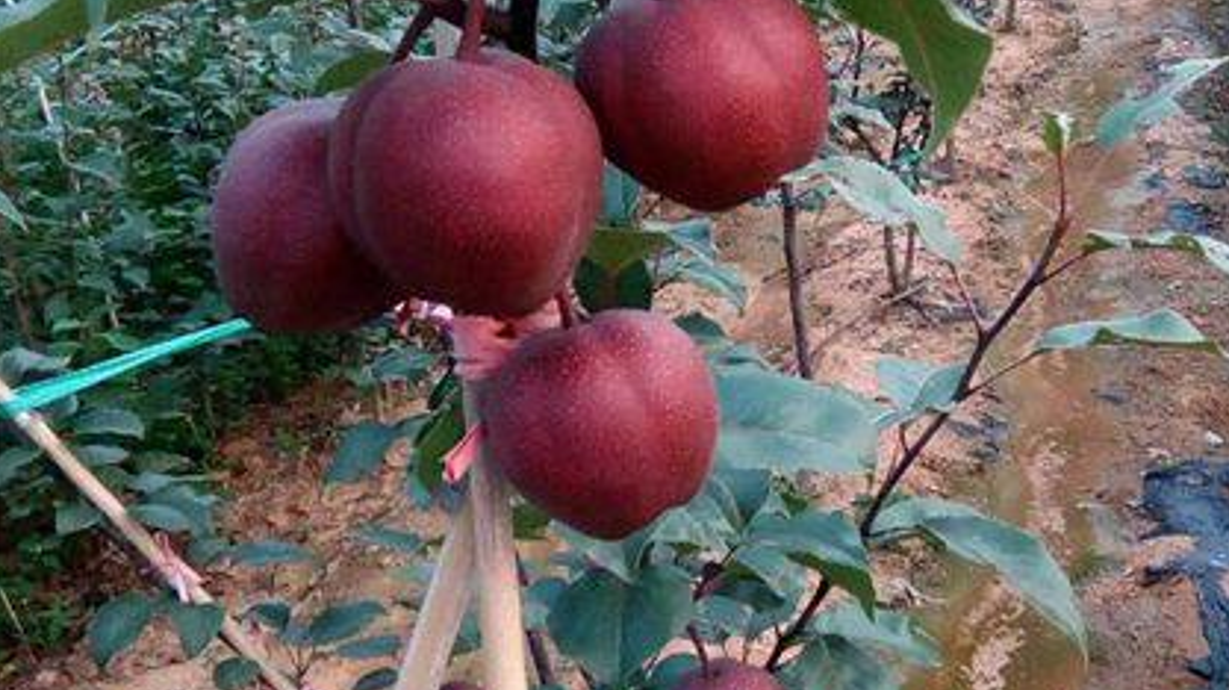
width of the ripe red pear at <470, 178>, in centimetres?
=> 7.8 cm.
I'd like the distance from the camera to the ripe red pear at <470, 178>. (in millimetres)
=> 502 mm.
